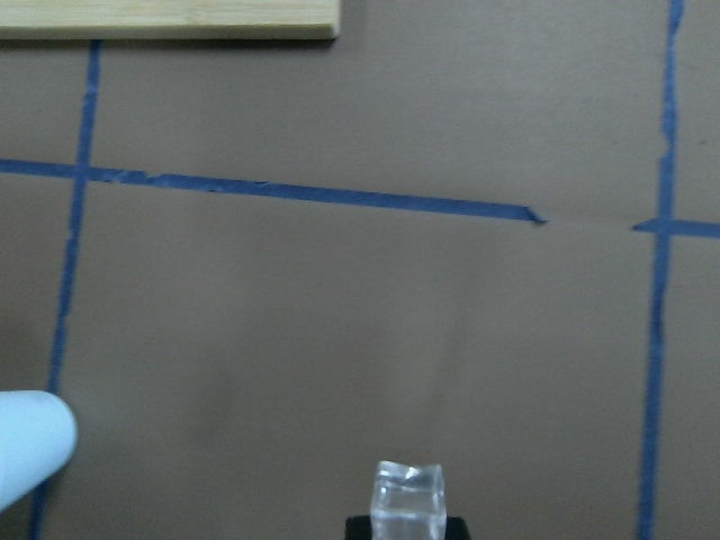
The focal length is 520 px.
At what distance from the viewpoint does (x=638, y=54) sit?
13.46 inches

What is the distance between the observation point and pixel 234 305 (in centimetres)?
35.3

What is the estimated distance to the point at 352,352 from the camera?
1.131 feet

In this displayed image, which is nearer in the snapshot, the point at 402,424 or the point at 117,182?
the point at 402,424

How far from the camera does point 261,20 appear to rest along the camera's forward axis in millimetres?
348

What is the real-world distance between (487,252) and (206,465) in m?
0.23

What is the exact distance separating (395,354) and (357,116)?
0.16m

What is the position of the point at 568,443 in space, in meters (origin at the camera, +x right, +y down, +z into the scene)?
(0.131, 0.111, 0.329)

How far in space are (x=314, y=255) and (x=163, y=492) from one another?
0.617 feet

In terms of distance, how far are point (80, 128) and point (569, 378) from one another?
1.234 ft

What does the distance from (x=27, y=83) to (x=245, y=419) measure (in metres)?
0.29

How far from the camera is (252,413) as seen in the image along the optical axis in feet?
1.14

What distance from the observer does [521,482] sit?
1.084 ft

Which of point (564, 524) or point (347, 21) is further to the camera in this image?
point (347, 21)

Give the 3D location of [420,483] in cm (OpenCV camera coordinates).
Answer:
(1.9, 6.9, 16.7)

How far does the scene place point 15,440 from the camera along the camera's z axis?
29.2 centimetres

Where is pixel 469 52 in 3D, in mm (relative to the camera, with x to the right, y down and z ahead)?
(73, -146, 351)

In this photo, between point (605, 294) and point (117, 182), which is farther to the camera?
point (117, 182)

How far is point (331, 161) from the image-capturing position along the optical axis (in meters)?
0.35

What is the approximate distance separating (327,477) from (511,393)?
0.13 meters

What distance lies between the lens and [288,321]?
0.35 m
